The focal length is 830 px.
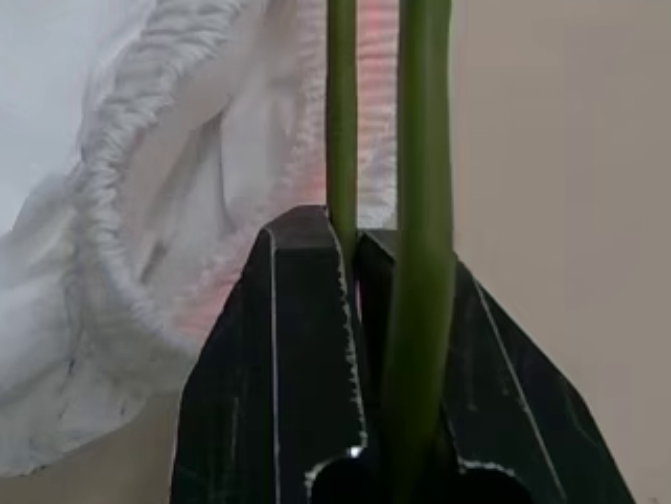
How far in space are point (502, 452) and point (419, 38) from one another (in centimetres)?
3.1

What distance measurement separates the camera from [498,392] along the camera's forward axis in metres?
0.066

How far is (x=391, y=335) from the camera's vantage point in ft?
0.220

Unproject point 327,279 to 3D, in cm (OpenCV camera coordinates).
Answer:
(-0.1, 0.2, 7.4)

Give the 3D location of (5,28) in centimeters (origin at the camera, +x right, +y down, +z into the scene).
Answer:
(-5.4, -3.6, 13.0)

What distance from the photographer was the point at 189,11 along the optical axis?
4.67 inches

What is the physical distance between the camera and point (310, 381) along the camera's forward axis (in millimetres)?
64

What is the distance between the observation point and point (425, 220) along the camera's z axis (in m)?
0.066

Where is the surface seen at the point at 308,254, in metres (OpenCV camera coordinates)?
(-0.002, 0.000, 0.076)

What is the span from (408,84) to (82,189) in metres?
0.062

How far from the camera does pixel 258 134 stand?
0.408 ft

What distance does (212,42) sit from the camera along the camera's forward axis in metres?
0.116

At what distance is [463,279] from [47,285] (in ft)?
0.203

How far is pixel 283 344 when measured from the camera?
0.221ft

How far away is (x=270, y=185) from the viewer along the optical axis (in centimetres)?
12.3
